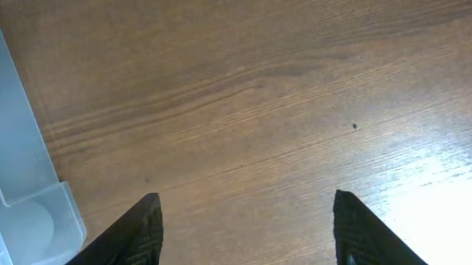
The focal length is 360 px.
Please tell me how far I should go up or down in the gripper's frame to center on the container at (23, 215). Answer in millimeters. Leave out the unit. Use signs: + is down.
158

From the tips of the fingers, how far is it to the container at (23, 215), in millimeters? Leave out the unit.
289

